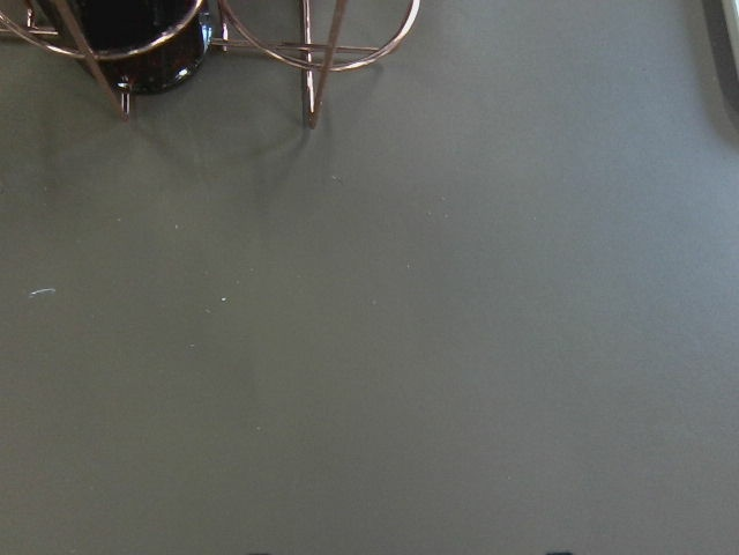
Q1. does point (311, 490) sit further than 8 inches away from the lens
Answer yes or no.
A1. Yes

Q2. Tell me the distance from the camera to point (350, 280). Give it in inches. Leave out the unit.
A2. 10.7

Q3. Please compute the straight-line distance between point (86, 110) and point (311, 490). Give it in inches. Leave out the unit.
A3. 8.3

Q4. Quick one: depth of point (679, 53)? Give it in inches. Leave out the unit.
A4. 13.5

Q5. Give me the direct distance from point (679, 53) to point (355, 501). Give it in inches. Leave out the unit.
A5. 13.2

Q6. Point (570, 355) is how far from the camera? Give it in inches. Leave out the unit.
A6. 11.5

Q7. Give me the depth of point (572, 204). Give it in inches. Leave out the unit.
A7. 12.1

Q8. Depth to point (355, 501), please. Give it in inches. Leave out the unit.
A8. 10.1

